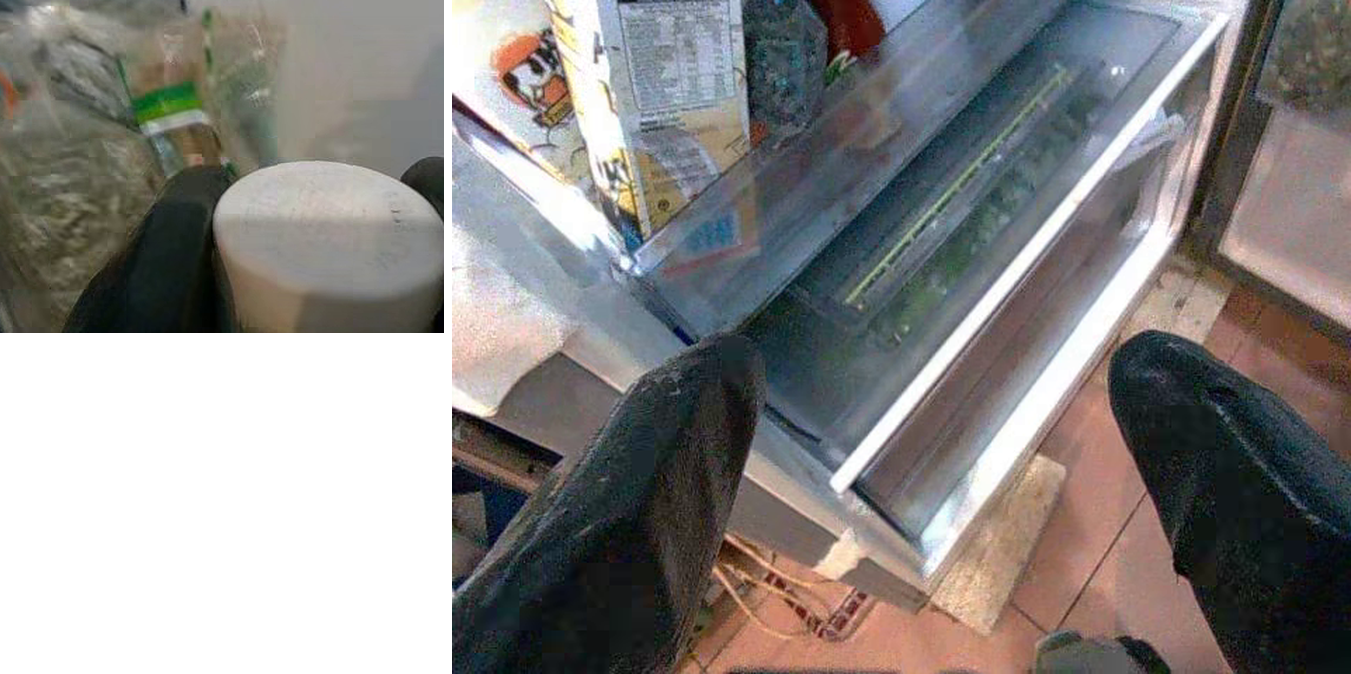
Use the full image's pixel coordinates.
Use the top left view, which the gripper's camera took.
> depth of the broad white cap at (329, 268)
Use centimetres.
about 6.6 cm
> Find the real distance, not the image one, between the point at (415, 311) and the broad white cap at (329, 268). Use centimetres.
about 1.3 cm
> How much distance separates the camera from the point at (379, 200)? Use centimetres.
about 7.9 cm
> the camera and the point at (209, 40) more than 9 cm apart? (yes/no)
yes
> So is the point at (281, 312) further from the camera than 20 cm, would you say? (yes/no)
no
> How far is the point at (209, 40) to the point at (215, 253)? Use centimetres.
about 11.7 cm
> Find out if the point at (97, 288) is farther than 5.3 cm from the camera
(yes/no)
yes
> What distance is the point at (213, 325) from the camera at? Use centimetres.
about 7.8 cm
